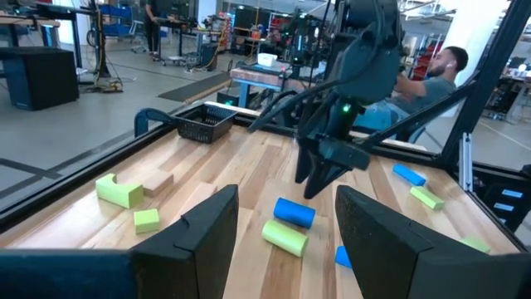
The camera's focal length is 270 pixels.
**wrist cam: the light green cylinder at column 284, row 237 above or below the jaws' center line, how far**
Move 180 mm down.

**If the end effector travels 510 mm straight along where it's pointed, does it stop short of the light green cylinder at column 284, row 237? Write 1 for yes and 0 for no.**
0

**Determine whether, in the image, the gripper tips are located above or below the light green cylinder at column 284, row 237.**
The gripper tips appear above the light green cylinder at column 284, row 237 in the image.

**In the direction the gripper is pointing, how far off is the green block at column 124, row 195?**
Roughly 249 mm ahead of the tips.

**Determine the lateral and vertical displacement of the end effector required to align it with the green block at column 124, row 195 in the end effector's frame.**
You'd move 220 mm left and 138 mm down.

